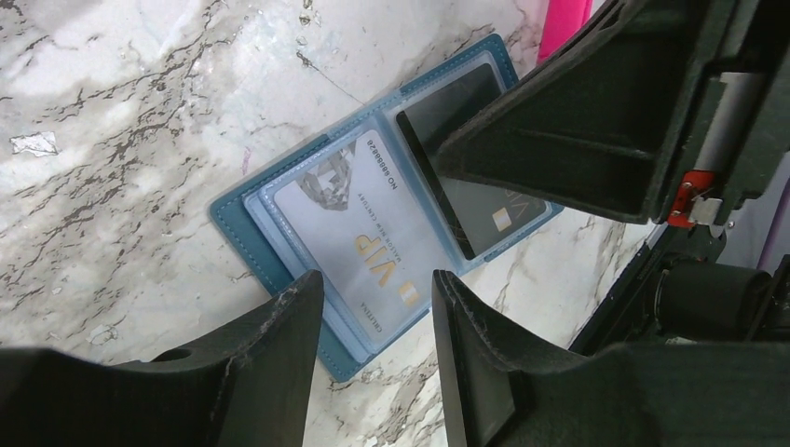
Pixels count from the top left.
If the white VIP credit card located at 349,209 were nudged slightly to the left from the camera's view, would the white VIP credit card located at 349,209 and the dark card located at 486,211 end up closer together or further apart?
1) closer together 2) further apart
2

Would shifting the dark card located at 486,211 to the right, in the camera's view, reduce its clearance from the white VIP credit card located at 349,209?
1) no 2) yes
1

